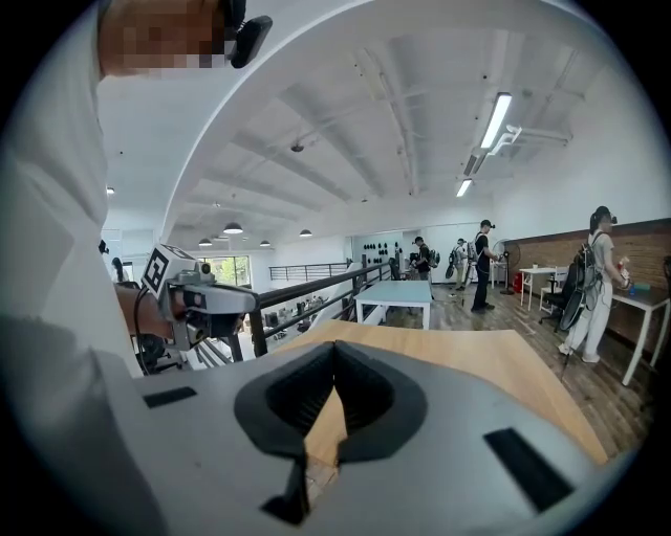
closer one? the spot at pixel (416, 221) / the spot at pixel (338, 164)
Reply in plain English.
That's the spot at pixel (338, 164).

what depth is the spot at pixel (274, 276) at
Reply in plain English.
Roughly 674 cm from the viewpoint.

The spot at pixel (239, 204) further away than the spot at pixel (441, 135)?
Yes.

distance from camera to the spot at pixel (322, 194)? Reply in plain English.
Close to 553 cm.

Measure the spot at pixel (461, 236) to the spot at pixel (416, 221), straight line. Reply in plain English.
Best guess: 168 cm.

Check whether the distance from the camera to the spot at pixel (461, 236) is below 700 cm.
Yes.

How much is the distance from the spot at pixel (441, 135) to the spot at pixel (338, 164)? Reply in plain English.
Close to 258 cm.

